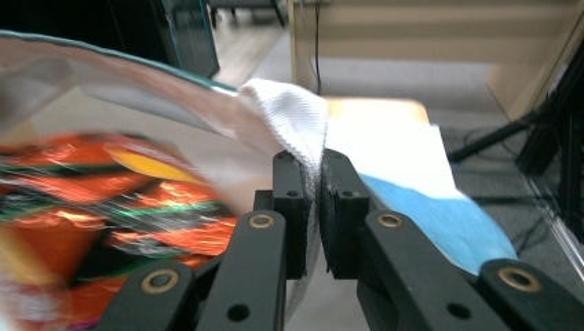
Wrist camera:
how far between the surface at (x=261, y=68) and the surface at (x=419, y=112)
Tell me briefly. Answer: Close to 2034 millimetres.
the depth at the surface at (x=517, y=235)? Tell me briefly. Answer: It's roughly 1035 millimetres from the lens.
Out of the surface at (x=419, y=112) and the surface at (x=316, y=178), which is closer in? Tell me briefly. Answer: That would be the surface at (x=316, y=178).
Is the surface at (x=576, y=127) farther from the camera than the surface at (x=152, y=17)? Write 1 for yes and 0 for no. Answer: 0
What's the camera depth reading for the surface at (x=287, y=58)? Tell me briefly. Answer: The depth is 2410 millimetres.
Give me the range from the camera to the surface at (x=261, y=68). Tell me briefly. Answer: Around 2311 millimetres.
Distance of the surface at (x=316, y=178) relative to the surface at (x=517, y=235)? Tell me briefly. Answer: It's about 1243 millimetres.
